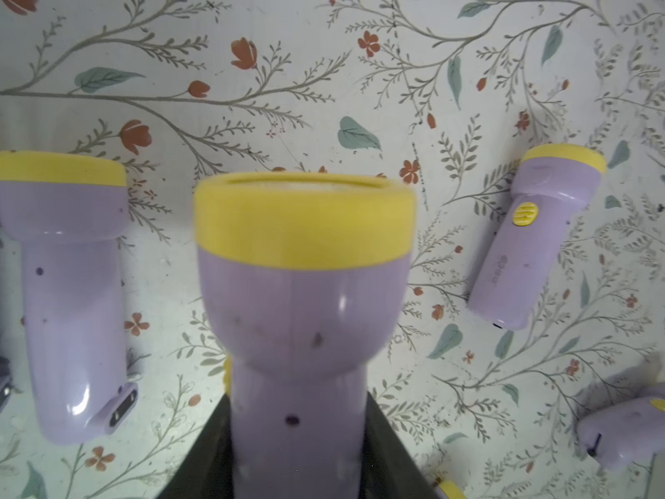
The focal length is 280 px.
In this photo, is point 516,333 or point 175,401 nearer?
point 175,401

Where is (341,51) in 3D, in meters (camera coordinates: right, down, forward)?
(0.004, -0.111, 0.168)

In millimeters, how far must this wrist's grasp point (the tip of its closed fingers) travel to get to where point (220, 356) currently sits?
88

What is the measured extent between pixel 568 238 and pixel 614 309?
3.54 inches

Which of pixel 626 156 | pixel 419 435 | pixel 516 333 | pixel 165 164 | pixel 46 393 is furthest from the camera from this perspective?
pixel 626 156

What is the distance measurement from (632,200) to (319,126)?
290mm

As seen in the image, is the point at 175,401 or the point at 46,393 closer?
the point at 46,393

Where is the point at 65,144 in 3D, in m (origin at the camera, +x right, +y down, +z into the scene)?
(-0.132, -0.049, 0.123)

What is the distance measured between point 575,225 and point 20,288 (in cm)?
37.9

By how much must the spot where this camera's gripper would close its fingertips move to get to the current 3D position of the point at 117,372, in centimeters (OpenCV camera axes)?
(-9.3, 0.7, 3.0)

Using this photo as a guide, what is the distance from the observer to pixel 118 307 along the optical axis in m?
0.126

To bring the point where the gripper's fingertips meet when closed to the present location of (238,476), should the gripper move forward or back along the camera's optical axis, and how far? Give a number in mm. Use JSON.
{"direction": "back", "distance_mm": 28}

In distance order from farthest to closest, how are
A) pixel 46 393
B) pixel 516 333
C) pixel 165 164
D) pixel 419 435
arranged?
pixel 516 333 > pixel 419 435 > pixel 165 164 > pixel 46 393

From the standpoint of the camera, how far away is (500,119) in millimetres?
216

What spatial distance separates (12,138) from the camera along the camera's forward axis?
11.5 centimetres

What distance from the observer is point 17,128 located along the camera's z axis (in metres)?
0.116

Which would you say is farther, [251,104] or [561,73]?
[561,73]

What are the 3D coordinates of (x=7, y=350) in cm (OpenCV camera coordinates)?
(-16.4, 4.8, 12.3)

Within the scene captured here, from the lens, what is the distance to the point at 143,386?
0.483 feet

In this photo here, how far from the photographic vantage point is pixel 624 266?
0.282m

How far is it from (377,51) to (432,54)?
0.040 meters

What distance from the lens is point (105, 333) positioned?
0.393 ft

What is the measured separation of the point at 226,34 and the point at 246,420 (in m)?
0.172

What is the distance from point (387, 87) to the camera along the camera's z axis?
0.595 feet

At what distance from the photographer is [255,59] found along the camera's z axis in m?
0.151

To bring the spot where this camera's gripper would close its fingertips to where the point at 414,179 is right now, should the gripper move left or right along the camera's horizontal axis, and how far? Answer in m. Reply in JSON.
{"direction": "right", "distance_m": 0.065}

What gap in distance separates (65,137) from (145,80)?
0.047 m
